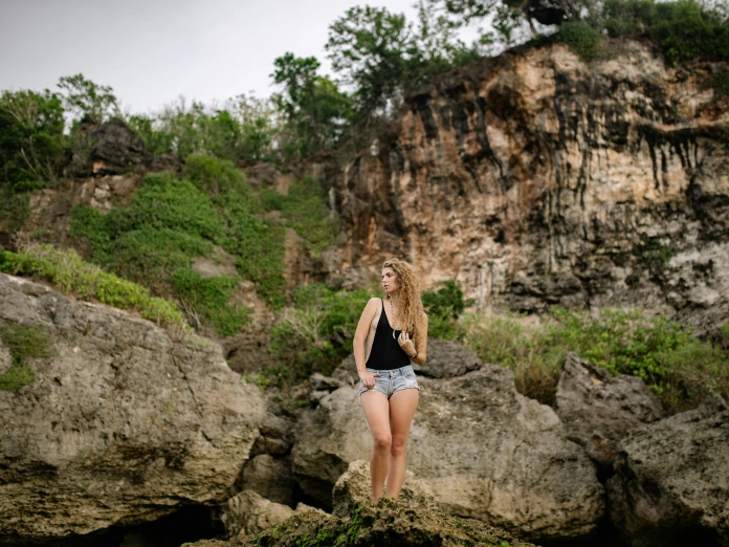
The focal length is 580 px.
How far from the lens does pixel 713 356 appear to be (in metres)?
11.1

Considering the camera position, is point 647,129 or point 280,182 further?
point 280,182

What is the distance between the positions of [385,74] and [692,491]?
750 inches

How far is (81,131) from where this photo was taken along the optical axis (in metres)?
20.7

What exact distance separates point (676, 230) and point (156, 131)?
1906 cm

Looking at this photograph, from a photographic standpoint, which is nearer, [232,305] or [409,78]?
[232,305]

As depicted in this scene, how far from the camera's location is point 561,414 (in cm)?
912

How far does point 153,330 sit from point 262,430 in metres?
2.10

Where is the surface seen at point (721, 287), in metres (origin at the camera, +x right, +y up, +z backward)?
(8.97, -0.36, -14.34)

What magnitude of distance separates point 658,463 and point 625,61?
1500 centimetres

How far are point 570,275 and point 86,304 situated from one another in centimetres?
1266

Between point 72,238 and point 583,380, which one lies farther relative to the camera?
point 72,238

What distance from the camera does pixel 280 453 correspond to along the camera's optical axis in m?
8.62

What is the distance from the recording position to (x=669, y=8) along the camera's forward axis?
18.5m

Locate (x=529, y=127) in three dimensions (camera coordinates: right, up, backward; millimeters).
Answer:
(5108, 4521, -17824)

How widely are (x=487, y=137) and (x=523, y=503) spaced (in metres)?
13.6

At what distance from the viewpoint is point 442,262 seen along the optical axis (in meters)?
18.5

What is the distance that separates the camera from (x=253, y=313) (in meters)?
17.6

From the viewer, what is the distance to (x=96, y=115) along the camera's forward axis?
22504 mm

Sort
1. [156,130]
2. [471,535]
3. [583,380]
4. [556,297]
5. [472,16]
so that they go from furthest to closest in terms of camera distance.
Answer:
[156,130] → [472,16] → [556,297] → [583,380] → [471,535]

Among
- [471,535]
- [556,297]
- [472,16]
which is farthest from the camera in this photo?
[472,16]

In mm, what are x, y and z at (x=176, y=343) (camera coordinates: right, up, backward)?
(-2665, -989, -8326)

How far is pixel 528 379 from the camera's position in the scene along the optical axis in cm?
1054
